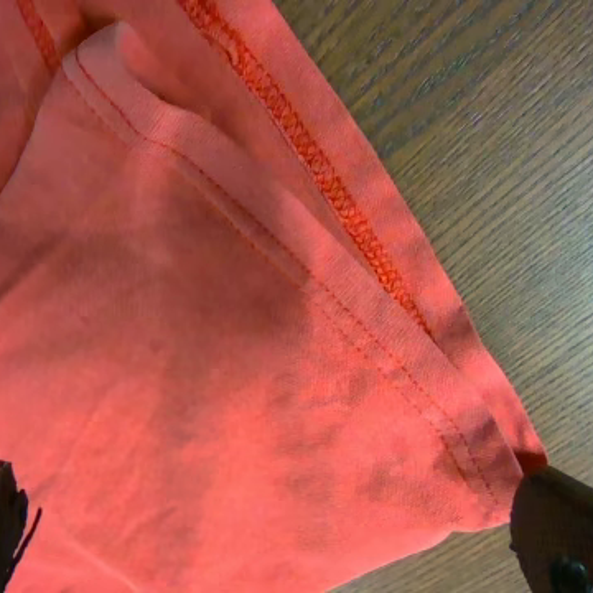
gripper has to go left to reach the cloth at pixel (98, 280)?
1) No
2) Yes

2)

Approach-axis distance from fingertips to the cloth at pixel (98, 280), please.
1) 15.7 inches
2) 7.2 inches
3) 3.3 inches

3)

